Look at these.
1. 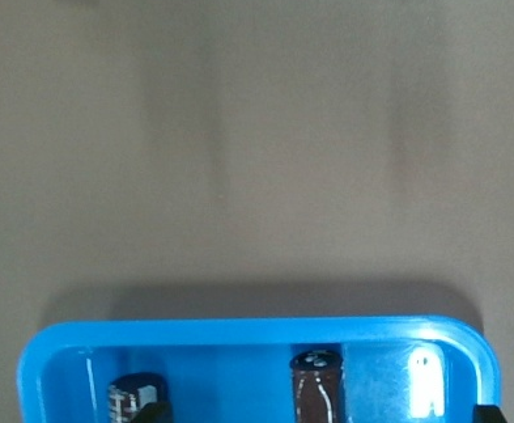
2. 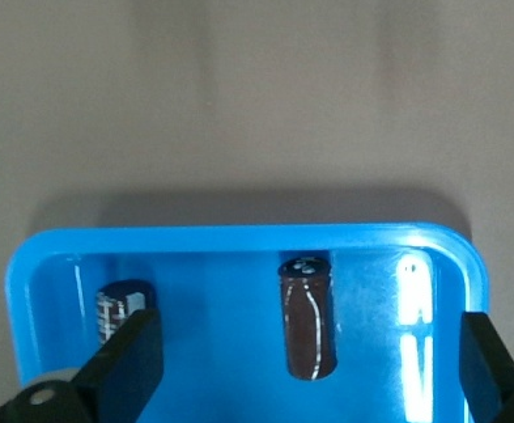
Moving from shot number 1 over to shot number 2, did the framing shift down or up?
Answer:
down
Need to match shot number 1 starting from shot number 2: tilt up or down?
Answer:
up
